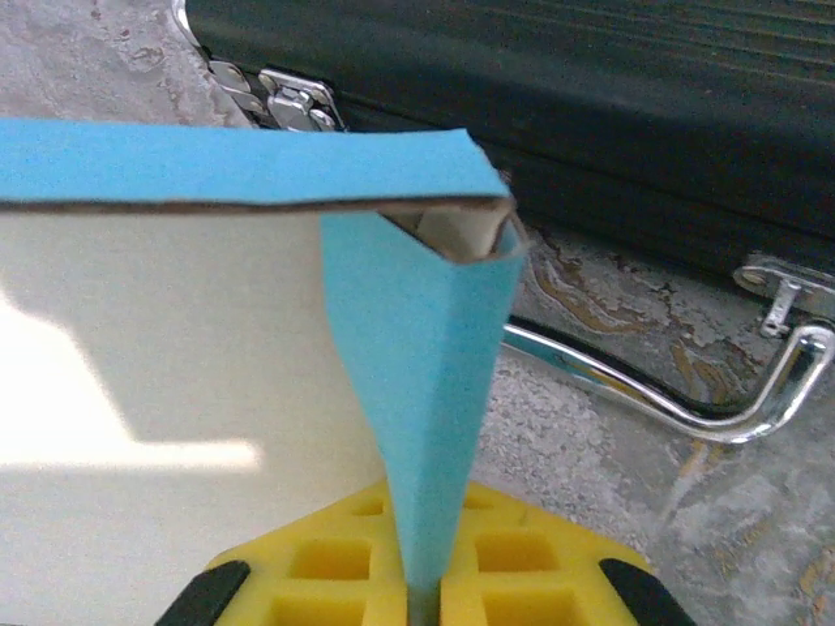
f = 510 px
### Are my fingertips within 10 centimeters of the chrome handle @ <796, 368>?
Yes

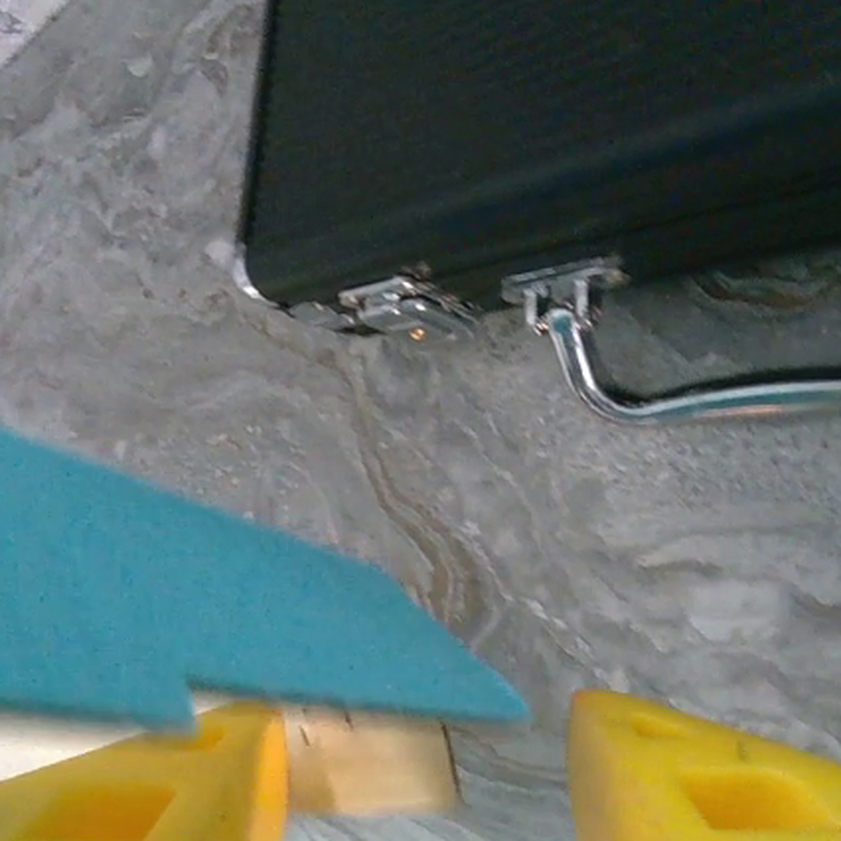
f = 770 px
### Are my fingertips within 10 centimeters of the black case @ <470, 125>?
No

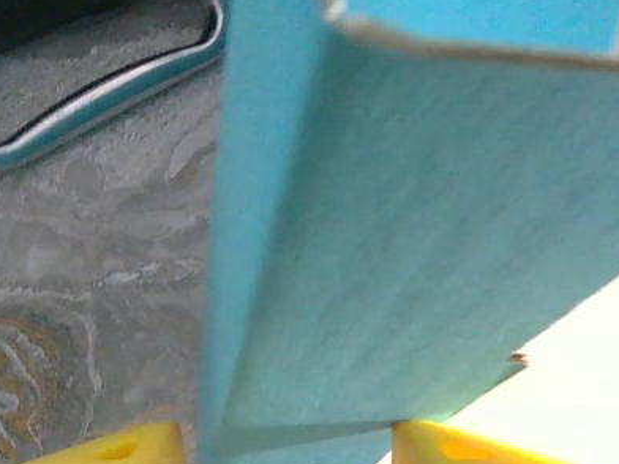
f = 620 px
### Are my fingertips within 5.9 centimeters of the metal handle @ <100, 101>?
No

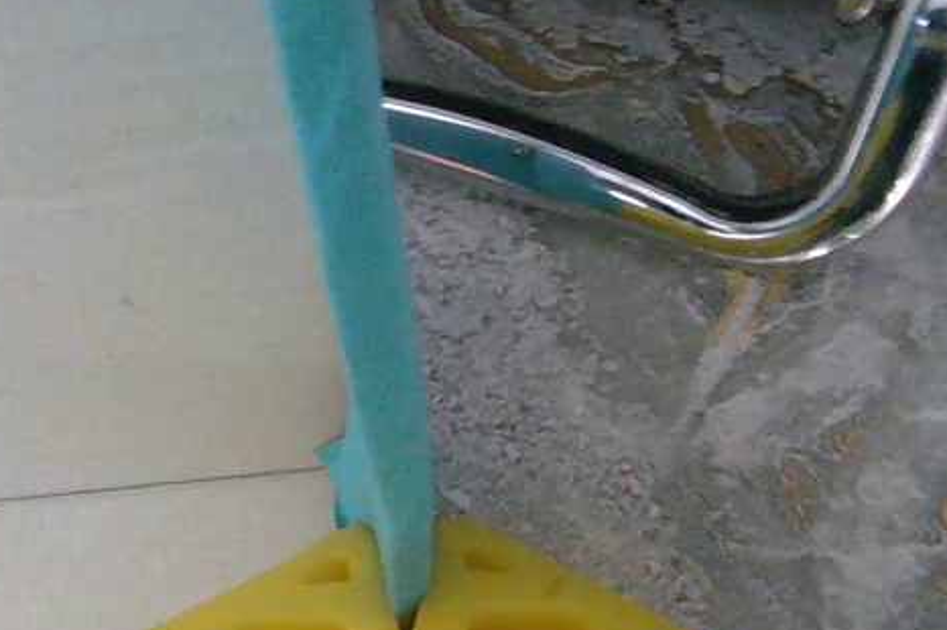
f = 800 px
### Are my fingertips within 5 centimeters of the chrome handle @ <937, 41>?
No

